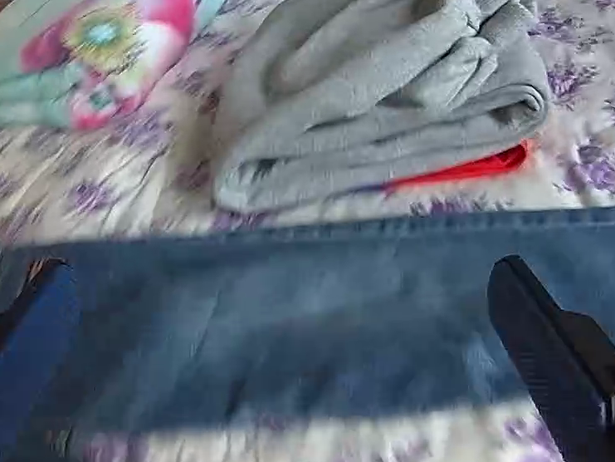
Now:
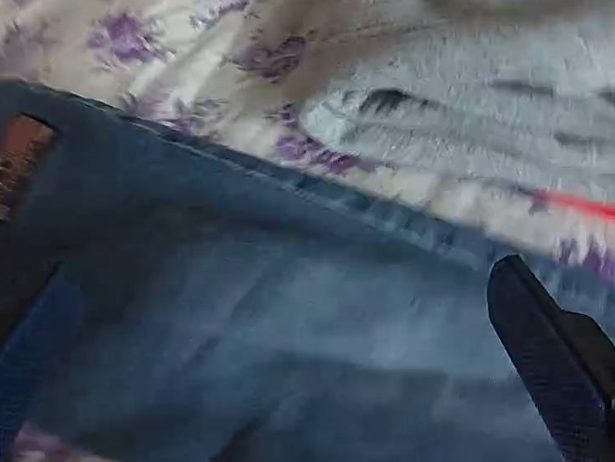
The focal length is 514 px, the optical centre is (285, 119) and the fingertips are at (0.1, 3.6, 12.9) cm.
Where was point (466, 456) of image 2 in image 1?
[378, 340]
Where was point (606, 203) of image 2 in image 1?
[433, 170]
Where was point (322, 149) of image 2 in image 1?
[241, 216]
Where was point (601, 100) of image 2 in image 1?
[381, 108]
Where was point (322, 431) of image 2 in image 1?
[285, 362]
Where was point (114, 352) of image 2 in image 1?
[144, 366]
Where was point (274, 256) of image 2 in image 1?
[225, 275]
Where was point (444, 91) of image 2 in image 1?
[292, 147]
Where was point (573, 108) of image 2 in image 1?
[369, 121]
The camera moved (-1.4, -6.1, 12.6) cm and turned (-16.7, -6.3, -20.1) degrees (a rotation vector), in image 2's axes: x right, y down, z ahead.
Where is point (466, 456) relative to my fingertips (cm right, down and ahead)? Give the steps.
In image 1: (378, 340)
Lens distortion: too large to triangulate
Estimated depth: about 14.5 cm
Right of the camera: about 6.4 cm
Down from the camera: about 11.9 cm
Offset = (right, down, depth) - fingertips = (6.4, 11.9, 14.5) - (0.1, 3.6, 12.9) = (6.3, 8.3, 1.6) cm
Between the fingers? no
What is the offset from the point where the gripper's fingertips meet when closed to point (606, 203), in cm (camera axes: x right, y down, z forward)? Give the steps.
In image 1: (433, 170)
Lens distortion: too large to triangulate
Estimated depth: about 19.6 cm
Right of the camera: about 14.4 cm
Down from the camera: about 3.7 cm
Offset = (right, down, depth) - fingertips = (14.4, 3.7, 19.6) - (0.1, 3.6, 12.9) = (14.3, 0.1, 6.7) cm
Between the fingers? no
